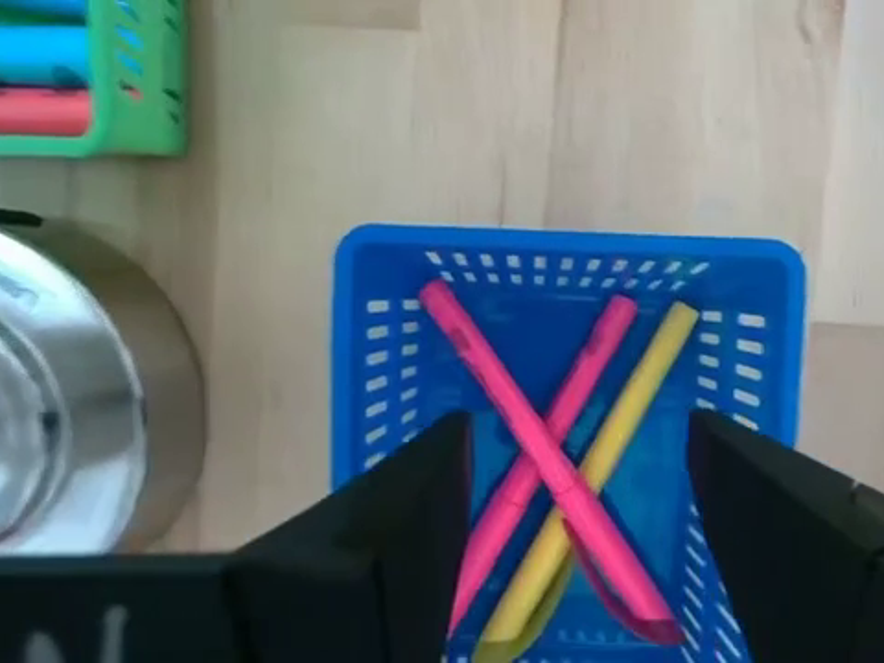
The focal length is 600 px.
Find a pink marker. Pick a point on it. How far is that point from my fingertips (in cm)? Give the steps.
Where the fingertips would meet: at (586, 441), depth ~ 11.0 cm
Pink marker: at (586, 516), depth ~ 18.4 cm
Ahead = object depth - fingertip depth = 18.4 - 11.0 = 7.4 cm
Right of the fingertips ~ 0.7 cm
Down from the fingertips ~ 3.6 cm
Total distance = sqrt(ahead**2 + right**2 + down**2) = sqrt(7.4**2 + 0.7**2 + 3.6**2) = 8.3 cm
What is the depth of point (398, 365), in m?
0.18
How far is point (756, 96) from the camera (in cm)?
19.4
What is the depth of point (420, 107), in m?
0.20
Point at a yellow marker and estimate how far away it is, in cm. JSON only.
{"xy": [540, 564], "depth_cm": 19.2}
